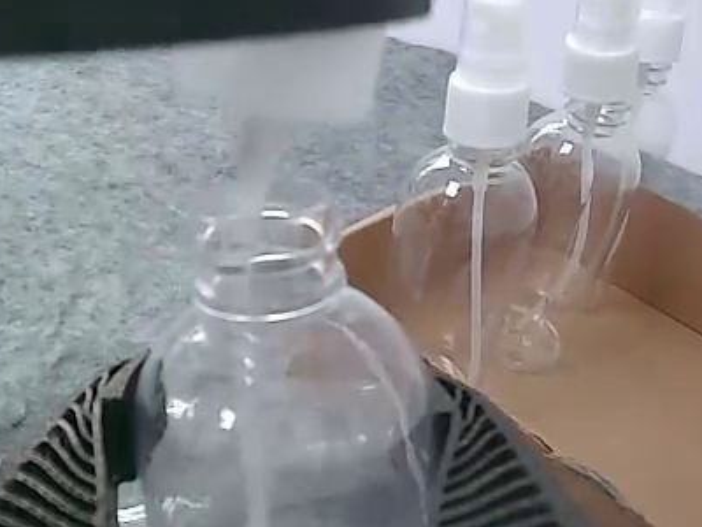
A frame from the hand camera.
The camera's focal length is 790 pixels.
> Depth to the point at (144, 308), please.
That's 307 mm.
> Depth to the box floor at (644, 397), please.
That's 312 mm.
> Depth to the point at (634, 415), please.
That's 305 mm.
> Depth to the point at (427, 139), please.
That's 451 mm.
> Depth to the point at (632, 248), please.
That's 351 mm.
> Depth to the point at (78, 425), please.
That's 109 mm.
